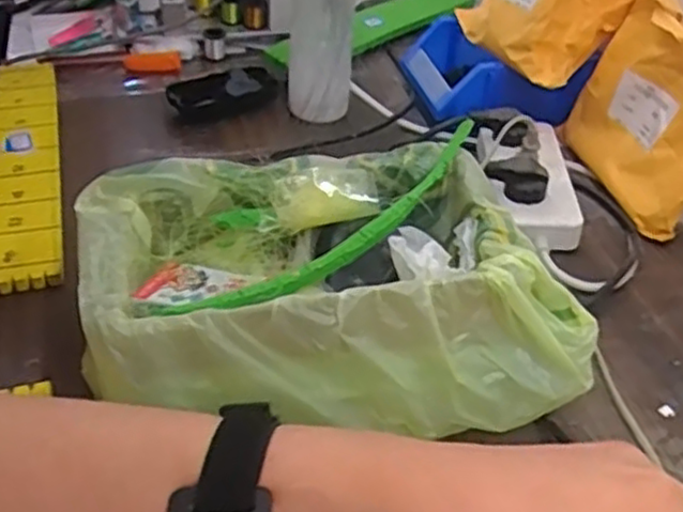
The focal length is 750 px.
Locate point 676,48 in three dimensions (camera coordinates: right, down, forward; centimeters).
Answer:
(27.2, -16.9, 60.1)

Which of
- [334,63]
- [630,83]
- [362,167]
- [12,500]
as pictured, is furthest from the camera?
[334,63]

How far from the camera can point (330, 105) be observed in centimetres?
77.1

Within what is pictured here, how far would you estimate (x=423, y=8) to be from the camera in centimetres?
94.4

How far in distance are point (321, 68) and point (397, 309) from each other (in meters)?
0.38

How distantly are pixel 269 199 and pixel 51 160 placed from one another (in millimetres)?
270

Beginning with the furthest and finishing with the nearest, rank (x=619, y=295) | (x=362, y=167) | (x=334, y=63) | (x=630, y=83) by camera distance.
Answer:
1. (x=334, y=63)
2. (x=630, y=83)
3. (x=619, y=295)
4. (x=362, y=167)

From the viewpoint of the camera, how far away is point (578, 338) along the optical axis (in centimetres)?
44.0

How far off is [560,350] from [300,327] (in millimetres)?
152

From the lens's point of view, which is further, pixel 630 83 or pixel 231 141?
pixel 231 141

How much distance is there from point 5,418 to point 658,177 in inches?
21.21

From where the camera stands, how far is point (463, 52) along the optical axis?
0.79 meters

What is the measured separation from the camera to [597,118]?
69.5cm

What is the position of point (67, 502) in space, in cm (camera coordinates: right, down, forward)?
(-9.4, 8.5, 26.6)

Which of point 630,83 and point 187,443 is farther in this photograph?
point 630,83

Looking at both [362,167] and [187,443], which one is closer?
[187,443]

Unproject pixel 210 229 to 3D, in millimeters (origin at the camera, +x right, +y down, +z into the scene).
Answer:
(-86, -18, 496)

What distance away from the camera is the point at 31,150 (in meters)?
0.69

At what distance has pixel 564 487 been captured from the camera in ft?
0.86

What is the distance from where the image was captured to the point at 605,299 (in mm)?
576

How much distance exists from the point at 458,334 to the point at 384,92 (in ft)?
1.49

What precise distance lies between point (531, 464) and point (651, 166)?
442 mm

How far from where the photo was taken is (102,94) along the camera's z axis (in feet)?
2.69
